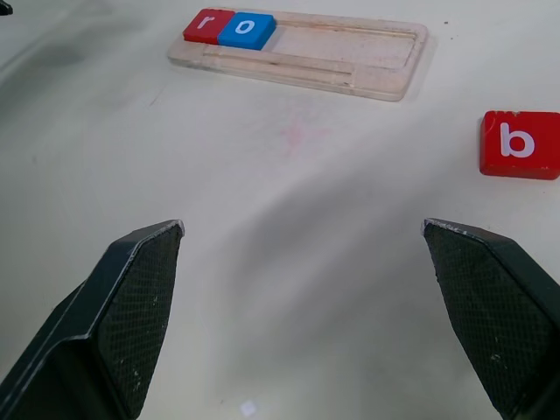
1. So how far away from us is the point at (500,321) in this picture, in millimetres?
Roughly 68 millimetres.
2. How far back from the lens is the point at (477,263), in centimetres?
Roughly 7.6 centimetres.
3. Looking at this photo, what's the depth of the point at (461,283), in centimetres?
Roughly 8.2 centimetres.
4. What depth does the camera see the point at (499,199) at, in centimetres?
Roughly 13.7 centimetres.
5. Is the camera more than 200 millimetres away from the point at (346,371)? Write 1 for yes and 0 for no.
0
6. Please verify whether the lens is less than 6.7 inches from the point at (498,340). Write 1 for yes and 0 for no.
1
